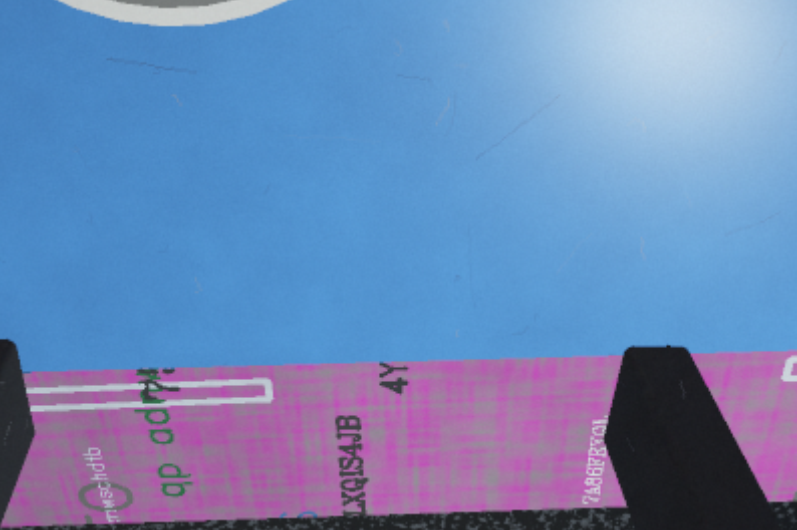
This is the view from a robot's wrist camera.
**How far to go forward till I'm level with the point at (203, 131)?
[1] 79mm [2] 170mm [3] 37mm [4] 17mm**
2

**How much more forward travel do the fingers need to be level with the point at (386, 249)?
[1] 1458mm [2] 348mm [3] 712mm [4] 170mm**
4

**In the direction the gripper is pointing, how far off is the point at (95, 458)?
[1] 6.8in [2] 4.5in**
1

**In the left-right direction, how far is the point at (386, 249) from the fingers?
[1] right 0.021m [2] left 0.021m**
1

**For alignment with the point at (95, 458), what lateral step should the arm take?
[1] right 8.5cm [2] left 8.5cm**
2

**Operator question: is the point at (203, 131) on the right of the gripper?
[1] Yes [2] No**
2

